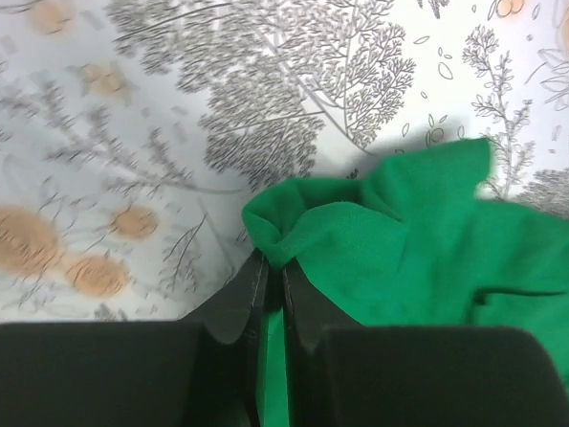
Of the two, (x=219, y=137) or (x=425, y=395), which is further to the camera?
(x=219, y=137)

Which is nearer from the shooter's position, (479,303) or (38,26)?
(38,26)

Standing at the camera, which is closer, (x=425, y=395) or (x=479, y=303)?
(x=425, y=395)

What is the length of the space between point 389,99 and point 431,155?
0.112 ft

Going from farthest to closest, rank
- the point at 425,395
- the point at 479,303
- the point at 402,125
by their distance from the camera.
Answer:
the point at 479,303 > the point at 402,125 > the point at 425,395

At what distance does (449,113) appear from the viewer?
0.192 meters

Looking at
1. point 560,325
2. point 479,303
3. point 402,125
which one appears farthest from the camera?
point 560,325

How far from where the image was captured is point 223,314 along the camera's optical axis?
0.084m

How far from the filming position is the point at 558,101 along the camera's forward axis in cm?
20.4

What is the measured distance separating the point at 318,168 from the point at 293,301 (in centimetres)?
10.9

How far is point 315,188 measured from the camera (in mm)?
184

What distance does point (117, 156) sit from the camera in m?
0.166

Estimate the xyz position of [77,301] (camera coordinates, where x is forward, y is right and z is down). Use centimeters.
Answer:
(20.0, -11.2, 4.8)

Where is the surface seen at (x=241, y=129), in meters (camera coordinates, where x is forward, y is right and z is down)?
(0.172, -0.020, -0.038)

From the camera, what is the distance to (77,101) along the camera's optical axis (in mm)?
151

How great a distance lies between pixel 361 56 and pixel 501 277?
0.518 ft

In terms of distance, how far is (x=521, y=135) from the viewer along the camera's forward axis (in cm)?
20.9

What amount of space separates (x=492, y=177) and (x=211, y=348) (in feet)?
0.733

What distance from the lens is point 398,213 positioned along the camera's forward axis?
18.2 centimetres

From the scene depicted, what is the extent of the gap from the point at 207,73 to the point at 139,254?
0.322 ft

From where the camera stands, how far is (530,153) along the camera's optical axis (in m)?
0.218

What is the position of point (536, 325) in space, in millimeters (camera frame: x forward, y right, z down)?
(252, 169, 75)

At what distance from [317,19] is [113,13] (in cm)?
8.0
